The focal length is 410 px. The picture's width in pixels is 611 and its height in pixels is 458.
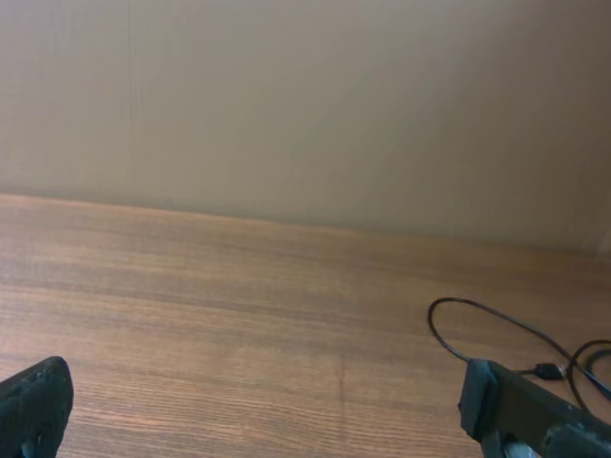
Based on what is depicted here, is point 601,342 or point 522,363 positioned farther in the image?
point 601,342

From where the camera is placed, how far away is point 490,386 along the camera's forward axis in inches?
3.54

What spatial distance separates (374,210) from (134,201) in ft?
1.236

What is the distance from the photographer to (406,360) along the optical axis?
1.288 feet

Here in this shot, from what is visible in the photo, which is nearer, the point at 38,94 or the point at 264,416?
the point at 264,416

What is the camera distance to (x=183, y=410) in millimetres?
305

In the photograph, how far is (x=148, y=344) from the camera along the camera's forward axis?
14.25 inches

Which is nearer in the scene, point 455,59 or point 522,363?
point 522,363

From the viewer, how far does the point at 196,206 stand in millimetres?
637

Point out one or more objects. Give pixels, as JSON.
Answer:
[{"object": "cables", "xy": [582, 356]}]

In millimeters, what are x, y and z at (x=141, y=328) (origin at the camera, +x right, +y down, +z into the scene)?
(-154, 94, 378)

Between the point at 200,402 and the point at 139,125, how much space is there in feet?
1.383

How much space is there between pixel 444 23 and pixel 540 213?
1.070 ft

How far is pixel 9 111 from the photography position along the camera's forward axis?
56.2cm

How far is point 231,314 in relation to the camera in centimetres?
41.7

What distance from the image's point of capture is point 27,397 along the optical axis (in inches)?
2.88

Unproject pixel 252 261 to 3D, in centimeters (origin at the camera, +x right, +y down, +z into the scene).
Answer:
(-6.7, 4.1, 52.0)

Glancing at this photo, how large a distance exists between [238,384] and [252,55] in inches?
16.55
